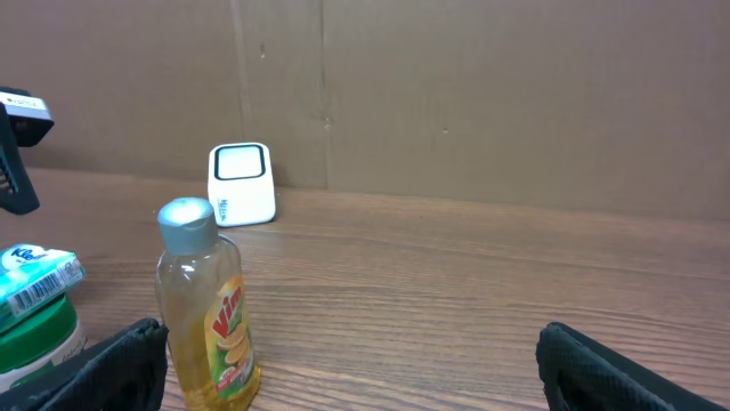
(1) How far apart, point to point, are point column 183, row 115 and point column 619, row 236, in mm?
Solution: I'd say 724 mm.
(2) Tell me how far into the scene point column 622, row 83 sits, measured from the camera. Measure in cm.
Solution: Point column 622, row 83 sits about 50.8 cm away.
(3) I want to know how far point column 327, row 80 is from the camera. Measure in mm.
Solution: Depth: 581 mm.
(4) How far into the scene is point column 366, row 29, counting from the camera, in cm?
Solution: Maybe 54.0 cm.
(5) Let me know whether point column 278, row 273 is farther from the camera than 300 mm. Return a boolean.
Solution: true
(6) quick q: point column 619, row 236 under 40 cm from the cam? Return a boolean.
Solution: false
